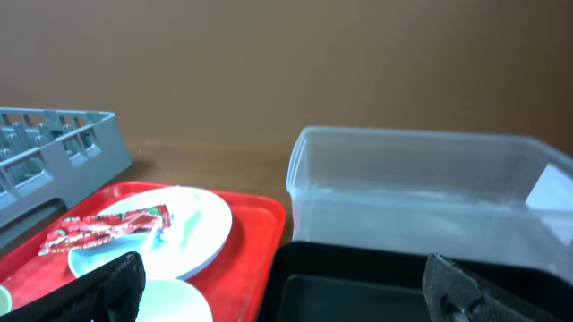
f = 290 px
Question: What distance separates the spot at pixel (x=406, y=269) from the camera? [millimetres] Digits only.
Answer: 294

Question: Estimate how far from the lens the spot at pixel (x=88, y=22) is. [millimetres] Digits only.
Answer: 576

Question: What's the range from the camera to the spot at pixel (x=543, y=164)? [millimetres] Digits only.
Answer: 355

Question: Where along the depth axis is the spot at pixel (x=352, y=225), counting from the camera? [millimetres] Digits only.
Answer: 291

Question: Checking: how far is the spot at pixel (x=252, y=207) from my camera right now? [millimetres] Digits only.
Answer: 427

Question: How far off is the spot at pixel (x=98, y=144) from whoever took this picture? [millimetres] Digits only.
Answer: 483

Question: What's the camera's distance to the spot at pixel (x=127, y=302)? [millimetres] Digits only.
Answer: 85

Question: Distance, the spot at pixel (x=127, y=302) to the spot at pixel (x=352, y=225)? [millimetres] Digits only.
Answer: 237

